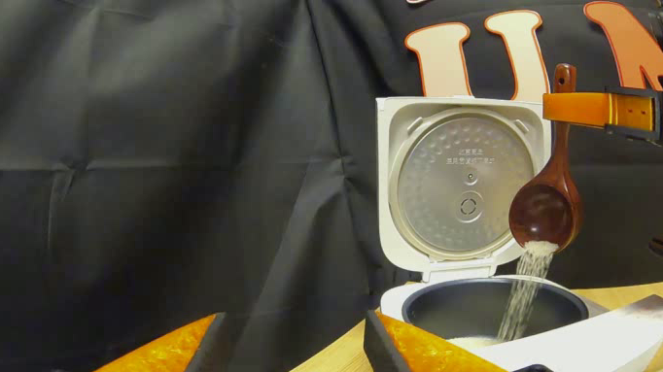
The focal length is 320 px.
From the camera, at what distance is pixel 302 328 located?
2.474 feet

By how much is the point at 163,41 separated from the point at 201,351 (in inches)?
26.86

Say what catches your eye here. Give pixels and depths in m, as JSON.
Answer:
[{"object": "rice", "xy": [524, 290], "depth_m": 0.336}]

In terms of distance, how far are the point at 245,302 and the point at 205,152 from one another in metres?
0.406

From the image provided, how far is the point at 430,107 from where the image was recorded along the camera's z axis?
1.184 feet

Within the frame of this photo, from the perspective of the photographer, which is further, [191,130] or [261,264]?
[261,264]

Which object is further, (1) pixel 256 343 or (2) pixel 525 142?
(1) pixel 256 343

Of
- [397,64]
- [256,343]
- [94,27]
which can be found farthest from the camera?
[397,64]

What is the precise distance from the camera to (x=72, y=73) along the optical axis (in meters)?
0.382

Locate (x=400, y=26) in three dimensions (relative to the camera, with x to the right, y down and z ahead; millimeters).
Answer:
(205, -497, 748)

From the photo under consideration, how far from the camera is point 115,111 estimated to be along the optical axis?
452mm

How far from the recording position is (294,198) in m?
0.801

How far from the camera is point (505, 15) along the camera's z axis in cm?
52.5

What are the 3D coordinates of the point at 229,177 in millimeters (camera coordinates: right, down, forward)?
(-227, -22, 671)

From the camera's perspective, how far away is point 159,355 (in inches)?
3.59

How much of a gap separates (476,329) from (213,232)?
0.550 meters

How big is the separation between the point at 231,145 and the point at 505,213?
0.574m

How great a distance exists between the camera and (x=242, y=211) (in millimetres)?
692
